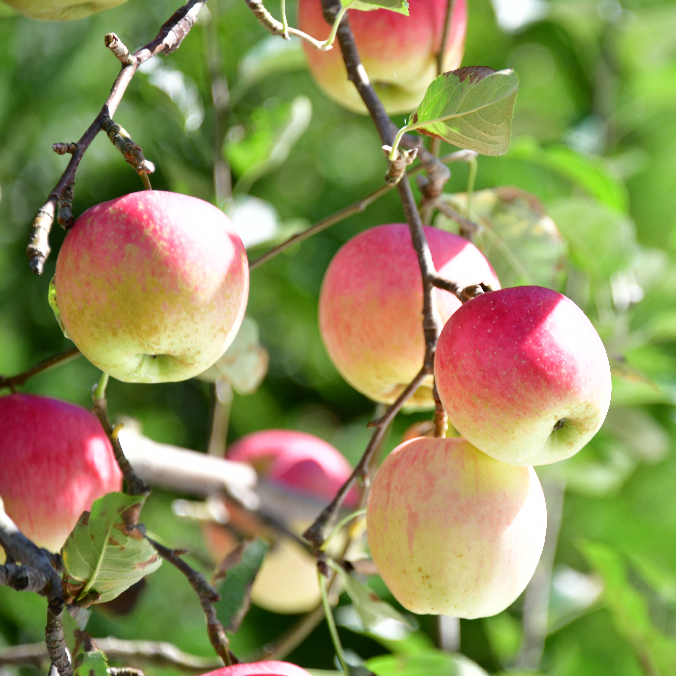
Q: The leaf stem seen at x=471, y=182 — how long is it in millimeters?
A: 30 millimetres
Q: will need to grip the yellow-green apple seen at x=152, y=285, how wide is it
(Unit: millimeters)
A: 69 millimetres
Q: I'm about to grab the thin twig seen at x=204, y=601. How wide is it in millimeters?
A: 7 millimetres
Q: Tell me how wide the green leaf seen at x=515, y=236 is. (Unit: millimeters)
A: 39 millimetres
Q: Depth-wise, which is further back, the leaf stem seen at x=471, y=182 or the yellow-green apple seen at x=152, y=285?
A: the leaf stem
